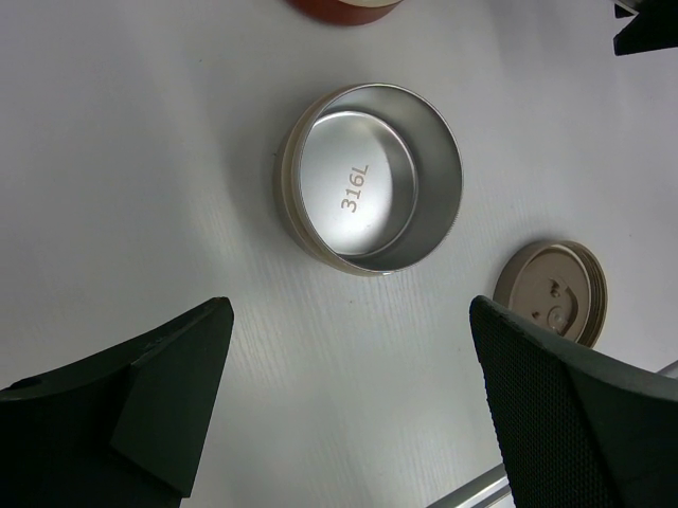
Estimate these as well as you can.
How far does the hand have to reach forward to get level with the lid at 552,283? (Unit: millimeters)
134 millimeters from the fingertips.
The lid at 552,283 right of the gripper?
Yes.
